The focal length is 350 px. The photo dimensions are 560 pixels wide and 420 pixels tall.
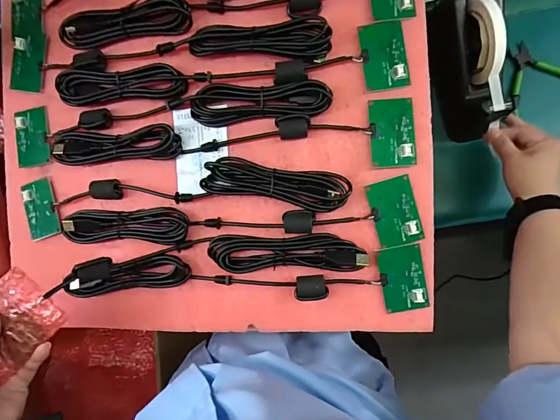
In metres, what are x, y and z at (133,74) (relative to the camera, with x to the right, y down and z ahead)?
(-0.160, -0.148, 0.383)

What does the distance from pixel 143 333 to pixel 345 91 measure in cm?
64.6

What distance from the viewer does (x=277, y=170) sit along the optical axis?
372 mm

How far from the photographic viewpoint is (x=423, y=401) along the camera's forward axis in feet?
3.62

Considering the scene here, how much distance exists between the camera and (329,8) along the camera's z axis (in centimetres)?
37.5

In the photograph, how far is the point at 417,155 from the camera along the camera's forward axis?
1.180ft

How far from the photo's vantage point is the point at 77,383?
718 millimetres

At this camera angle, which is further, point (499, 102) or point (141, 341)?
point (141, 341)

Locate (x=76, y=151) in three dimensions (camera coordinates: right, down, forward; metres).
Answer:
(-0.229, -0.066, 0.391)

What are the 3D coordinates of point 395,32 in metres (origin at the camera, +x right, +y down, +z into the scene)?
(0.119, -0.183, 0.368)

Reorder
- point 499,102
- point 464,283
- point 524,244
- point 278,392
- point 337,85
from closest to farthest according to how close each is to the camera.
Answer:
point 278,392 → point 337,85 → point 524,244 → point 499,102 → point 464,283

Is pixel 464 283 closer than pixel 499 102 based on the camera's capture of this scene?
No

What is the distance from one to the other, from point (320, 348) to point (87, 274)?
0.27 metres

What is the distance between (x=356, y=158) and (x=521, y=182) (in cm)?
23.4

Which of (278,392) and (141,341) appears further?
(141,341)

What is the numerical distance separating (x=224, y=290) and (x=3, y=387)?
0.709ft

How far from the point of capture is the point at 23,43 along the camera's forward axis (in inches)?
16.64

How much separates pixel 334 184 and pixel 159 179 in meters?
0.19

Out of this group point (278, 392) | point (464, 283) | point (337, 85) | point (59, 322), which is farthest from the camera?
point (464, 283)

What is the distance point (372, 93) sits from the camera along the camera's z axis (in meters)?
0.37

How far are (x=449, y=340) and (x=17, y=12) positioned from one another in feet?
4.23

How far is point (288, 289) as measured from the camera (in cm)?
38.6

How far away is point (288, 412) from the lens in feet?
0.71
